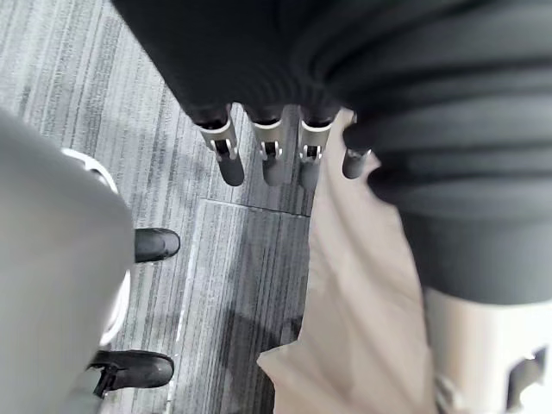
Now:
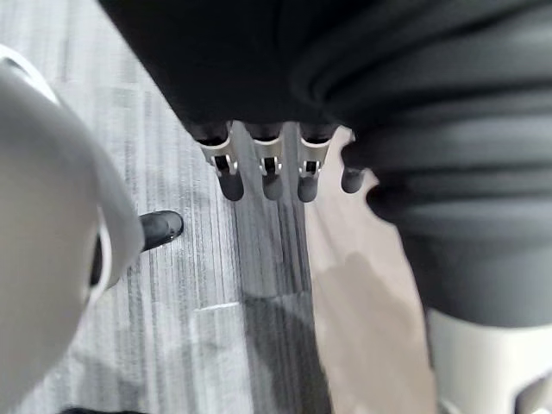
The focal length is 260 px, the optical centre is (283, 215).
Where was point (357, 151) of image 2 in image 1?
on the gripper
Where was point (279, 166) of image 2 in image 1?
moved
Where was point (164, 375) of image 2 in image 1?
[175, 350]
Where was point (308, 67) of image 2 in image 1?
on the gripper
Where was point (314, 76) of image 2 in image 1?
on the gripper
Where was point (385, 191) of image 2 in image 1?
on the gripper
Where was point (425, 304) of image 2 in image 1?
on the gripper
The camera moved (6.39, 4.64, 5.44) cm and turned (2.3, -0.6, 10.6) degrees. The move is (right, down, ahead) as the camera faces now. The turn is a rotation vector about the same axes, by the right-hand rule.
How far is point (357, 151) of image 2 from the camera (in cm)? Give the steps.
In image 1: it moves with the camera, so can't triangulate
Depth: about 6.9 cm
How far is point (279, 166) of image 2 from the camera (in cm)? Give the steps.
In image 1: it moved, so can't triangulate
Depth: about 17.0 cm
